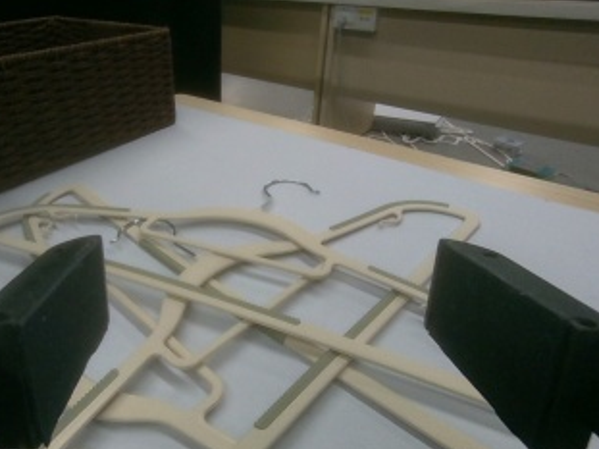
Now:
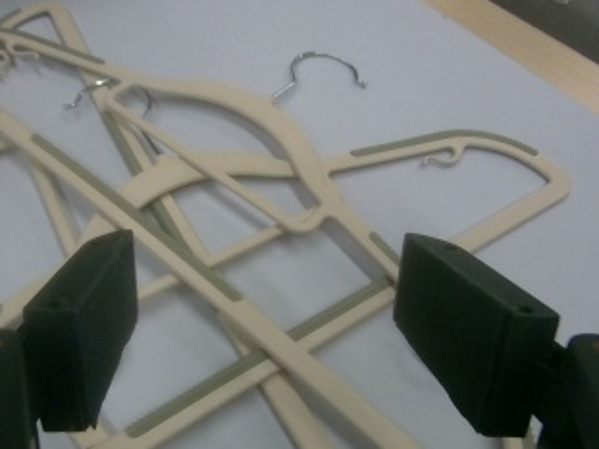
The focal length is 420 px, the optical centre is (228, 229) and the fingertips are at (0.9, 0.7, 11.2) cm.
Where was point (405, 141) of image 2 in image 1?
[362, 215]
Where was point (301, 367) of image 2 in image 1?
[366, 353]
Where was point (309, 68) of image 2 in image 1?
[277, 189]
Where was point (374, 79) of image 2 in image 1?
[323, 188]
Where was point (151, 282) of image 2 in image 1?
[224, 333]
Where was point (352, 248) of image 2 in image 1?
[358, 282]
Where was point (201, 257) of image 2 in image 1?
[255, 309]
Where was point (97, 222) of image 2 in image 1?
[168, 305]
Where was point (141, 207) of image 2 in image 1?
[199, 285]
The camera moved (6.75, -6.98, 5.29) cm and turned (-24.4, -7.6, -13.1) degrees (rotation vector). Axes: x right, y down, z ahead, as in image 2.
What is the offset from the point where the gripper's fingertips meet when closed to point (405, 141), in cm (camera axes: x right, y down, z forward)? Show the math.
Match in image 1: (362, 215)
Lens distortion: small
Without the rotation = (362, 215) rotated by (24.4, 7.6, 13.1) degrees = (466, 62)
Parallax in y = 62 − 141 = -79 px
Pixels from centre = 62 − 229 = -167 px
Depth = (focal length × move down − pixels from centre × move ahead) ÷ parallax = (420 × (-6.98) − (-167) × 5.29) ÷ (-79) = (-2931.6 − (-883.43)) ÷ (-79) = -2048.17 ÷ (-79) = 25.9 cm
Right of the camera = (x − centre x) × depth ÷ focal length = (405 − 228) × 25.9 ÷ 420 = 10.9 cm
Down from the camera = (y − centre y) × depth ÷ focal length = (141 − 229) × 25.9 ÷ 420 = -5.4 cm
Offset = (right, down, depth) − fingertips = (10.9, -5.4, 25.9) − (0.9, 0.7, 11.2) = (10.0, -6.1, 14.7) cm
If I closed now, would that point be between the fingertips? no
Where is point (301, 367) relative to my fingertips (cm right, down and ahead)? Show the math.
Match in image 1: (366, 353)
Lens distortion: small
Without the rotation = (366, 353) rotated by (24.4, 7.6, 13.1) degrees = (411, 208)
Parallax in y = 208 − 367 = -159 px
Pixels from centre = 208 − 229 = -21 px
Depth = (focal length × move down − pixels from centre × move ahead) ÷ parallax = (420 × (-6.98) − (-21) × 5.29) ÷ (-159) = (-2931.6 − (-111.09)) ÷ (-159) = -2820.51 ÷ (-159) = 17.7 cm
Right of the camera = (x − centre x) × depth ÷ focal length = (301 − 228) × 17.7 ÷ 420 = 3.1 cm
Down from the camera = (y − centre y) × depth ÷ focal length = (367 − 229) × 17.7 ÷ 420 = 5.8 cm
Offset = (right, down, depth) − fingertips = (3.1, 5.8, 17.7) − (0.9, 0.7, 11.2) = (2.2, 5.1, 6.5) cm
If I closed now, would that point be between the fingertips? no
